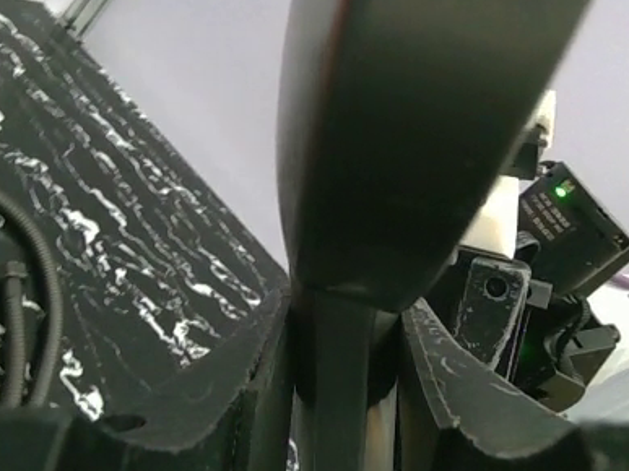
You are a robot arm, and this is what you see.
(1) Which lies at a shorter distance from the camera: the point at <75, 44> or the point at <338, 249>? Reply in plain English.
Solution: The point at <338, 249>, it seems.
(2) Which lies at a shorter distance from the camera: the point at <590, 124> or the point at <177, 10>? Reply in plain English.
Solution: The point at <590, 124>, it seems.
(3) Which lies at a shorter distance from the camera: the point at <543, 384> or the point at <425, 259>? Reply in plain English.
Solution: The point at <425, 259>, it seems.
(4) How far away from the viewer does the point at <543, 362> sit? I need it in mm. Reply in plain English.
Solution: Its depth is about 345 millimetres.
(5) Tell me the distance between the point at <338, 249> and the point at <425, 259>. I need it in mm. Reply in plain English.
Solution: They're about 14 millimetres apart.
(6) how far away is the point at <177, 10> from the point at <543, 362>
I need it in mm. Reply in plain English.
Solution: It's about 751 millimetres.
